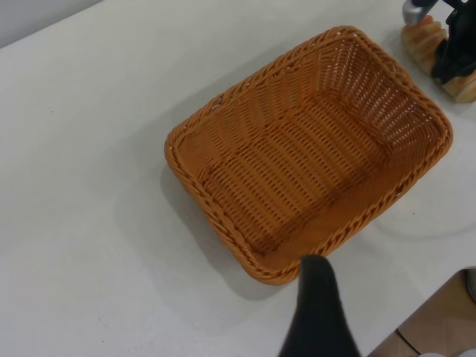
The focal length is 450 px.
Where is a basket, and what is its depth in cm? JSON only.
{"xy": [300, 154], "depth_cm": 54.9}
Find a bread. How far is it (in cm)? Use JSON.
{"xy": [422, 39], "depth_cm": 61.1}
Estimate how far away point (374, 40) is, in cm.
65.2
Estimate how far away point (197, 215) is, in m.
0.514
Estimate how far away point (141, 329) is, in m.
0.456
